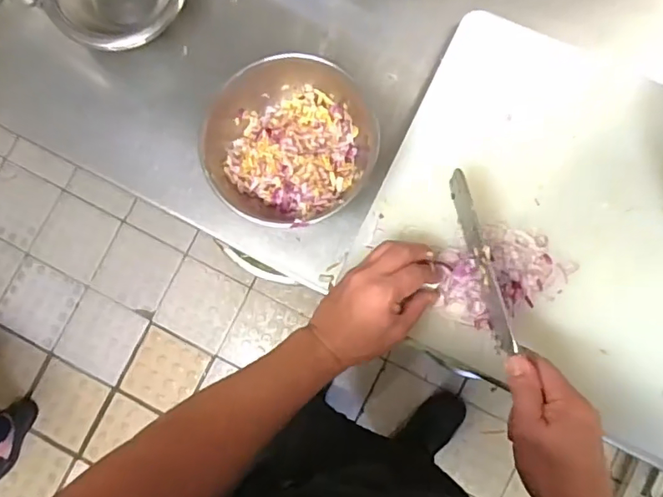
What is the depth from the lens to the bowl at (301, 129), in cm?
54.7
